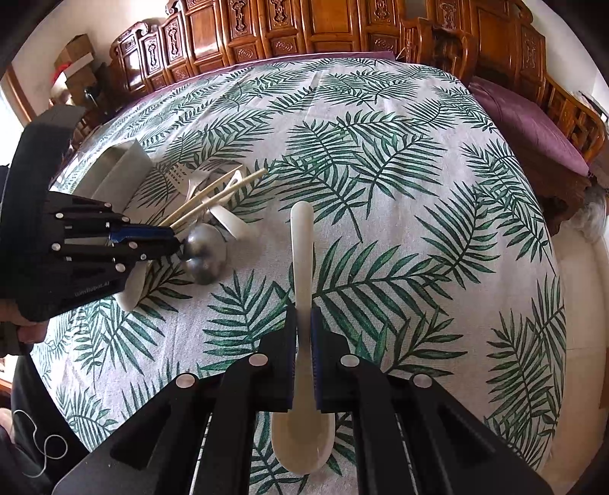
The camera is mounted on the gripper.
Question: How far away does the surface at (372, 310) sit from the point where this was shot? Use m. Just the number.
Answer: 0.144

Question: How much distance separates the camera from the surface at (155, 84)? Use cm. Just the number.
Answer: 102.6

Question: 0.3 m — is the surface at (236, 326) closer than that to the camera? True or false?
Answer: True.

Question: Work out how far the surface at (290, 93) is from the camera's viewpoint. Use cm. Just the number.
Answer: 31.4

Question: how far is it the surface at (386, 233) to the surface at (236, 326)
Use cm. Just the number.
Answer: 12.8

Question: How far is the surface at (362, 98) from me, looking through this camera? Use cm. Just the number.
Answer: 27.7

